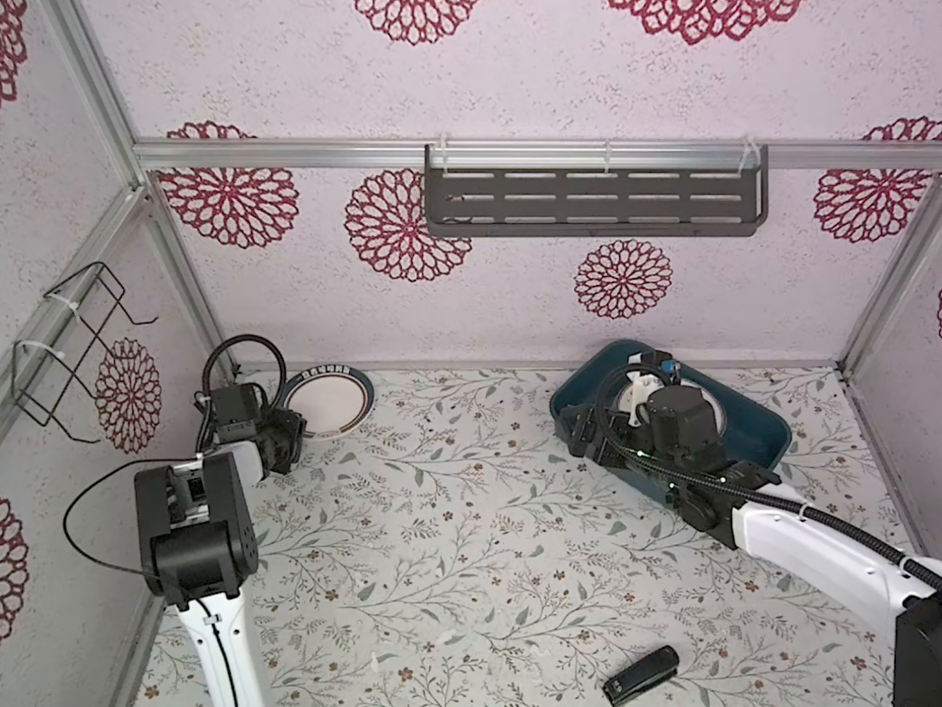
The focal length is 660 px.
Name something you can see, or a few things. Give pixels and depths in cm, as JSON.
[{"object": "black stapler", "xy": [665, 660], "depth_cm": 84.8}]
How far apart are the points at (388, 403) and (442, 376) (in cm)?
11.4
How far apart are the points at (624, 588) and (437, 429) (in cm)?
42.1
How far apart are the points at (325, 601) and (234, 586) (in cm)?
32.7
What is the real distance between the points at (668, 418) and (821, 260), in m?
0.65
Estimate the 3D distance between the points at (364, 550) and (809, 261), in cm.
88.2
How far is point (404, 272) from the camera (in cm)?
113.6
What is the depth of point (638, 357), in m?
0.80
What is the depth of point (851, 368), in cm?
126.9
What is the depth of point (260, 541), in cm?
100.7
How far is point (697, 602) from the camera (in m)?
0.95
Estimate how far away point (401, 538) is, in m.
1.01
